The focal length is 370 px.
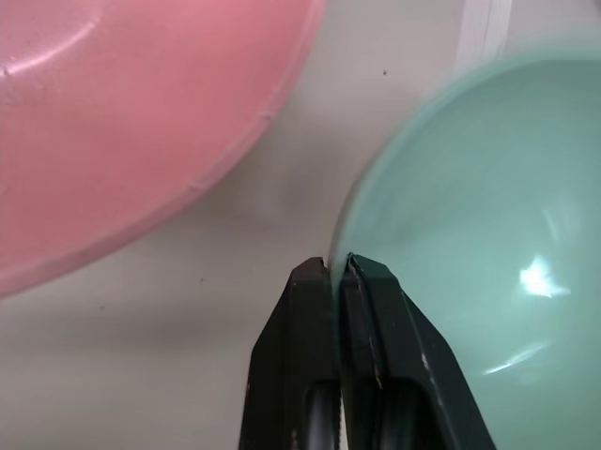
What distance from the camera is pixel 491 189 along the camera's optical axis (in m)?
0.12

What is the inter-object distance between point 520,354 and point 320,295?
10.9cm

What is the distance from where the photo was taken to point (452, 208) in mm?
121

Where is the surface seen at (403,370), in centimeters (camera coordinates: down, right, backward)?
(2.4, 1.8, -6.0)

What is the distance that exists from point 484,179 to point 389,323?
0.08 metres

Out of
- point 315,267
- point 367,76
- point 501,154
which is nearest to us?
point 315,267

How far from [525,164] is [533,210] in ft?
0.06

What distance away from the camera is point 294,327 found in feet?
0.22

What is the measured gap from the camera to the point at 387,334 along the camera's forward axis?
0.07 m

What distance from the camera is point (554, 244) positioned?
132 millimetres

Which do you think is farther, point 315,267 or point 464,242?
point 464,242

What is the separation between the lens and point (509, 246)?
0.13 metres

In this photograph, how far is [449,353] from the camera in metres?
0.07

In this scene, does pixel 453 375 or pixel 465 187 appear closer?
pixel 453 375

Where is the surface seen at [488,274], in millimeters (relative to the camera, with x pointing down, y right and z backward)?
(18, 70, -132)

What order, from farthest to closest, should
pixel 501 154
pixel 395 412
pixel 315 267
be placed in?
pixel 501 154 > pixel 315 267 > pixel 395 412

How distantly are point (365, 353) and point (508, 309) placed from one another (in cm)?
9.7

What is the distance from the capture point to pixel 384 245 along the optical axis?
0.372 feet

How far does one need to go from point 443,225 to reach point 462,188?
1.3 cm

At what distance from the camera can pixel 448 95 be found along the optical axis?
8.7cm

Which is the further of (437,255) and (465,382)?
(437,255)

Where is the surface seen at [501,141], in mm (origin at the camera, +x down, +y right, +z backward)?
(-25, 62, -110)
